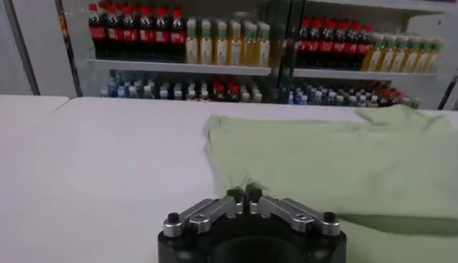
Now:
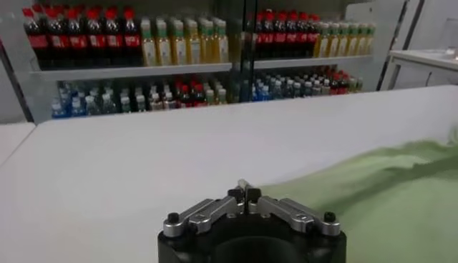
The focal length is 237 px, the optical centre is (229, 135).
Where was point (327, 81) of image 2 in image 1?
[375, 97]
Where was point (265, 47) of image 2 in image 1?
[308, 55]
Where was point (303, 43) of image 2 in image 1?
[352, 54]
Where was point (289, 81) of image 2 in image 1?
[331, 93]
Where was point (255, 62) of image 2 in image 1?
[296, 70]
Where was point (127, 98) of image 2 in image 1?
[165, 92]
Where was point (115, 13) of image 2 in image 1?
[166, 12]
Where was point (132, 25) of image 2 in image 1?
[178, 23]
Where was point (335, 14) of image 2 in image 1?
[394, 26]
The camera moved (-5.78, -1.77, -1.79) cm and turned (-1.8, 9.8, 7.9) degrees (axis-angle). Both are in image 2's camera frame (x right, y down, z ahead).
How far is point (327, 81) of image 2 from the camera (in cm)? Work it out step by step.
Same point in image 1: (375, 97)
Lens distortion: small
Corrected for the turn = (375, 97) rotated by (1.8, -9.8, -7.9) degrees = (318, 77)
Disparity in x = 318 - 327 = -9 px, too small to triangulate
Depth by eye ≈ 150.0 cm
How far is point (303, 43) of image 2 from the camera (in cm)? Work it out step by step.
Same point in image 1: (352, 54)
Lens distortion: small
Corrected for the turn = (352, 54) rotated by (1.8, -9.8, -7.9) degrees = (294, 39)
Disparity in x = 294 - 303 = -9 px, too small to triangulate
Depth by eye ≈ 134.5 cm
